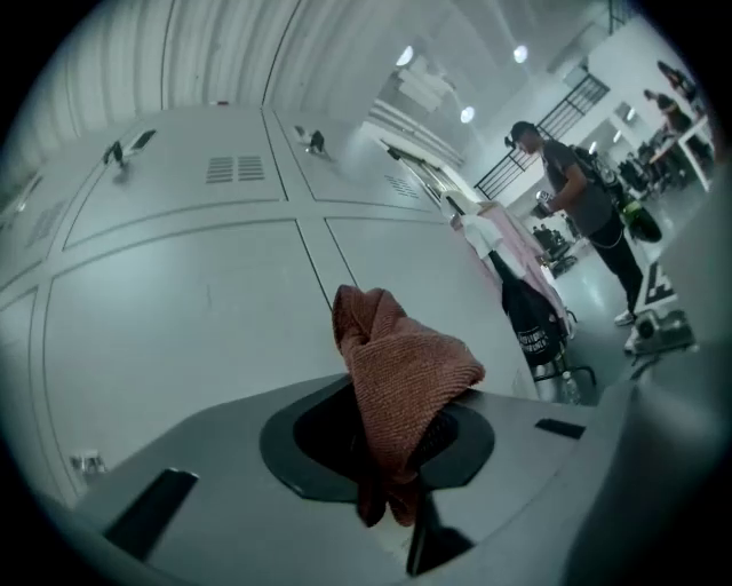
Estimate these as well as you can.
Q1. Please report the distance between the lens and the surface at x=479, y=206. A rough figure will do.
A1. 916 mm

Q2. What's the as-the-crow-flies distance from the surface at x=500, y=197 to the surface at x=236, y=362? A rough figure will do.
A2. 5400 mm

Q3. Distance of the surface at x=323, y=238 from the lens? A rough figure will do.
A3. 164 mm

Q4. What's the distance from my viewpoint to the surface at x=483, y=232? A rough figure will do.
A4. 781 mm

